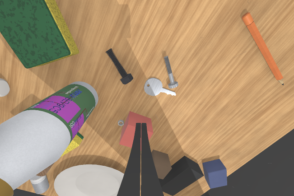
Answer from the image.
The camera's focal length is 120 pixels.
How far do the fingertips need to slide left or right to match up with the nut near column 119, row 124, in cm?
3.8 centimeters to the left, approximately.
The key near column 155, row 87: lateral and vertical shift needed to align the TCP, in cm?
That's 2.3 centimeters to the right and 3.6 centimeters up.
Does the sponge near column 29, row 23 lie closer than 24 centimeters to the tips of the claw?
Yes.
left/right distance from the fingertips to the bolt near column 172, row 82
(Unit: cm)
4.5 centimeters to the right, more or less.
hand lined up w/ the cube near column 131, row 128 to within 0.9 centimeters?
No.
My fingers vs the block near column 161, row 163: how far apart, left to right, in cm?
Approximately 3.8 centimeters to the right.
